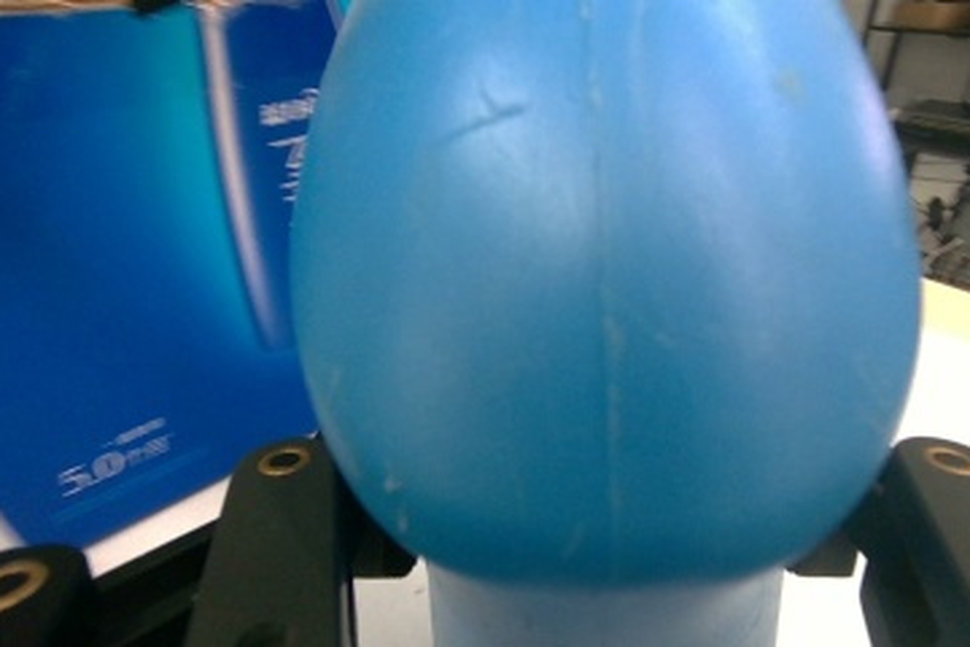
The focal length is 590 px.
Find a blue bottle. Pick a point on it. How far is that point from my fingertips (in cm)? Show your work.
Where the fingertips would meet: at (570, 357), depth ~ 11.2 cm
Blue bottle: at (607, 260), depth ~ 5.0 cm
Ahead = object depth - fingertip depth = 5.0 - 11.2 = -6.2 cm
Right of the fingertips ~ -0.2 cm
Down from the fingertips ~ -1.2 cm
Distance = sqrt(ahead**2 + right**2 + down**2) = sqrt((-6.2)**2 + (-0.2)**2 + (-1.2)**2) = 6.3 cm
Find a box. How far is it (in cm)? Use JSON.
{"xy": [130, 114], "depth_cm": 16.1}
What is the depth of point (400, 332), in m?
0.056
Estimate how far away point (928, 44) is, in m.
2.461
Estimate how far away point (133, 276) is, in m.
0.180
